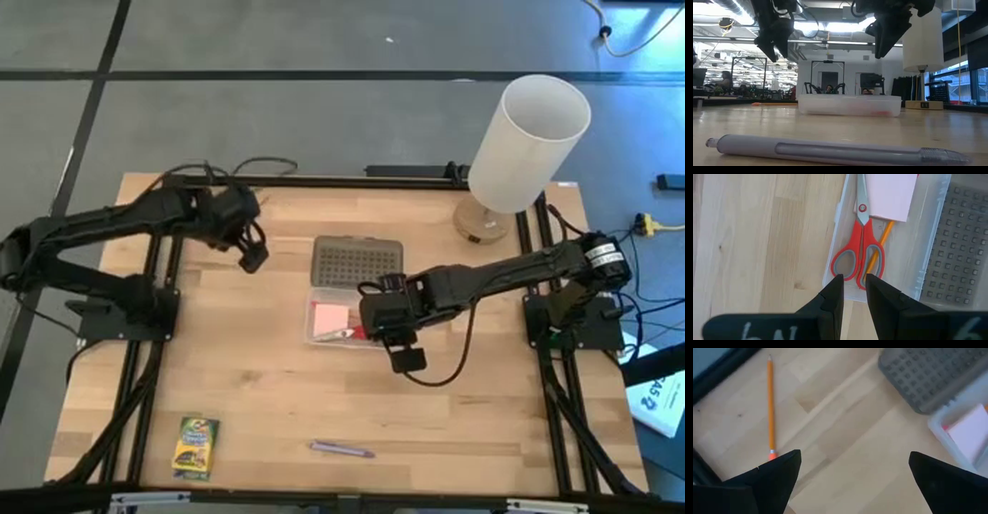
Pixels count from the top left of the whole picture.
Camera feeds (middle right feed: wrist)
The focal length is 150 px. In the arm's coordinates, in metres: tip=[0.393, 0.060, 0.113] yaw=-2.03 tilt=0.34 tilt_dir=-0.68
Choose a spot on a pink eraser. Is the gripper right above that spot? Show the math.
Pink eraser: at (888, 192)
Spot straight below the gripper: (841, 266)
Gap right in the image ≈ 0.067 m
Gap up in the image ≈ 0.107 m
Image right, in the arm's axes = (cos(yaw), sin(yaw)) = (cos(-2.03), sin(-2.03)) = (-0.443, -0.896)
Image up, in the arm's axes = (-sin(yaw), cos(yaw)) = (0.896, -0.443)
Move = gap right × image right + gap up × image up = 0.067 × (-0.443, -0.896) + 0.107 × (0.896, -0.443) = (0.066, -0.107) m
Target = tip + move = (0.393, 0.060) + (0.066, -0.107) = (0.459, -0.047) m
Distance to move = √(0.066² + (-0.107)²) = 0.126 m
Lined up (within 0.02 m)? 0.126 ≥ 0.02, so no
